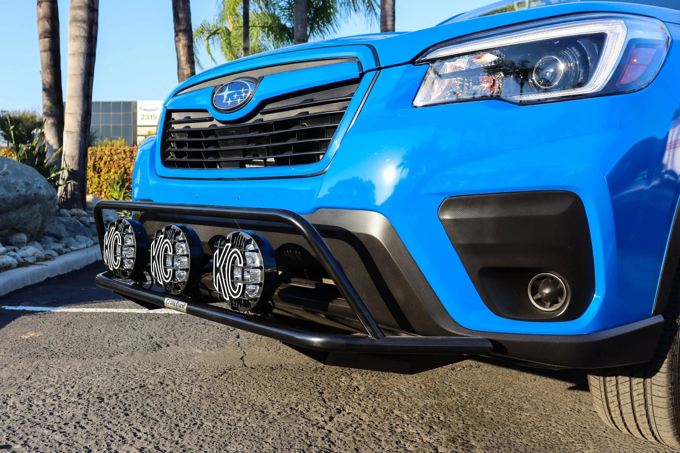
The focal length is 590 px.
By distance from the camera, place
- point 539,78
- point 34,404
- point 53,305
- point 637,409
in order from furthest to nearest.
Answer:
point 53,305 > point 34,404 > point 637,409 > point 539,78

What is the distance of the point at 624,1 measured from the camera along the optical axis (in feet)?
7.33

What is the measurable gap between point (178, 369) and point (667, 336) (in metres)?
2.21

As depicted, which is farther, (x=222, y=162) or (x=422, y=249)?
(x=222, y=162)

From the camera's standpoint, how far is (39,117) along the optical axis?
2941 centimetres

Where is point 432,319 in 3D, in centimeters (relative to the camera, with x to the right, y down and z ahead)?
(29, 29, 182)

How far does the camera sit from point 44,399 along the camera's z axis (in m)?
2.58

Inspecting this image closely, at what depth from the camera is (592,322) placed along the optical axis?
165cm

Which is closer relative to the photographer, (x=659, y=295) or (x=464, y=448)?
(x=659, y=295)

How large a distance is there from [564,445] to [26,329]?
128 inches

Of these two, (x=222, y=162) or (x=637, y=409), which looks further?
(x=222, y=162)

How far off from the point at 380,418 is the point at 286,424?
388 mm

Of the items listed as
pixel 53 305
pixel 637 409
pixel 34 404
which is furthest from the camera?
pixel 53 305

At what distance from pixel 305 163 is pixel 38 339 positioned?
2324mm

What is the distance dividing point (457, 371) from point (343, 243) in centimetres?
146

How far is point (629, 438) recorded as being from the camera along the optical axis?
7.34ft

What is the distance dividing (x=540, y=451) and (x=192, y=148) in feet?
6.31

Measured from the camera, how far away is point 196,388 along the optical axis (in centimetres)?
272

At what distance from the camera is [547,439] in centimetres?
223

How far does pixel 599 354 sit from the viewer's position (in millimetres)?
1669

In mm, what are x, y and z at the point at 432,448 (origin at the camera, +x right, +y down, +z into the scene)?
(341, 818, 2150)

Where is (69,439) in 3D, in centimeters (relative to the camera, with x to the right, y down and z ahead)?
(-102, 80, 220)

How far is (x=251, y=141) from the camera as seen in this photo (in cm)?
243
